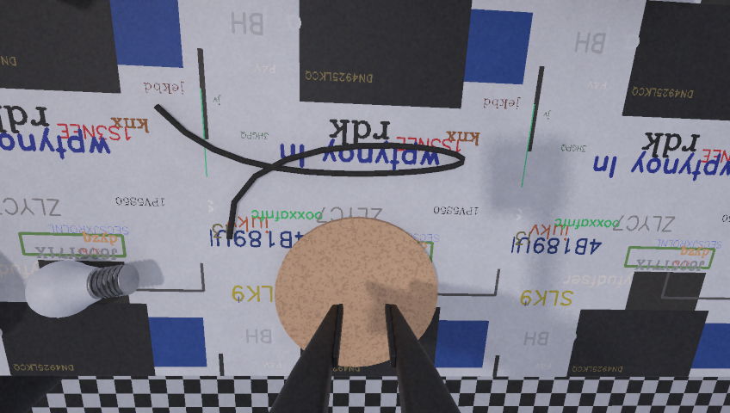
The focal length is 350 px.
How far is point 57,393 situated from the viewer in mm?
972

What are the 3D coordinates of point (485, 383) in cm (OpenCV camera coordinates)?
(35.1, 51.8, 103.0)

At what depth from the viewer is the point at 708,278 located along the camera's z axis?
22.5 cm

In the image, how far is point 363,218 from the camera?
20.0 centimetres

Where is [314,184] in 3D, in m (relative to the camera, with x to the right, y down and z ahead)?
(-0.028, -0.012, 0.198)

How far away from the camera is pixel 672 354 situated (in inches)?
9.36

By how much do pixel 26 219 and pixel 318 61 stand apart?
18.4cm

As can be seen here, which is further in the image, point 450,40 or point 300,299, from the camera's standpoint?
point 300,299

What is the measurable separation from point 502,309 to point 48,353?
0.282m

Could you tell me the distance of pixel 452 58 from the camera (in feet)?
0.607

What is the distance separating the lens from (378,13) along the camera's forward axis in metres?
0.178

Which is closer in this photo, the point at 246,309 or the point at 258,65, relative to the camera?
the point at 258,65

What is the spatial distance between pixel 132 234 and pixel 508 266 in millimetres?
222

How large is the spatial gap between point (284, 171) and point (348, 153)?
0.036m

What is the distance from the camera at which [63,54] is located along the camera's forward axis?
176 millimetres

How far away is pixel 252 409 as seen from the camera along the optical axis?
101.4 cm

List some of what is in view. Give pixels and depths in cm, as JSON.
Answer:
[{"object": "coaster", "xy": [358, 280], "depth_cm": 20.9}, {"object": "bulb", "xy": [77, 286], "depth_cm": 18.1}]

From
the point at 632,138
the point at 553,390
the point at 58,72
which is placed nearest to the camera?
the point at 58,72
